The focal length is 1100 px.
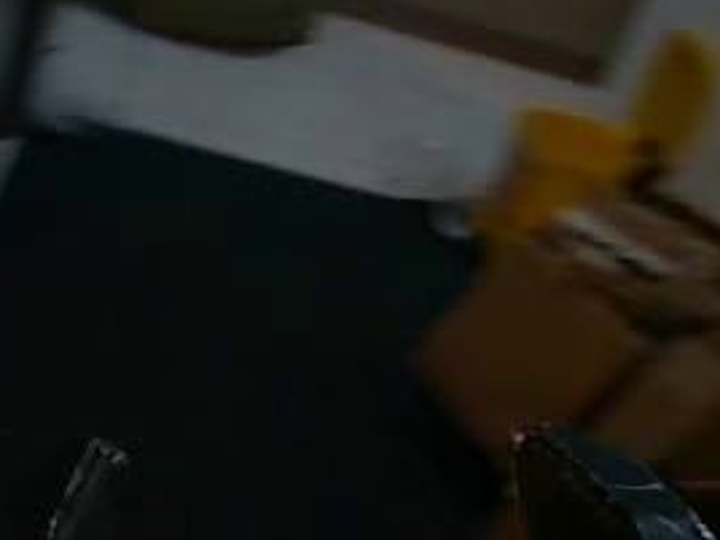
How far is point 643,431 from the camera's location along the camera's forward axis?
1.248m

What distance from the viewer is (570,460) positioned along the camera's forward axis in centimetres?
10.2

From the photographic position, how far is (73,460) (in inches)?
4.18

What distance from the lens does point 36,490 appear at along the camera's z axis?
101mm
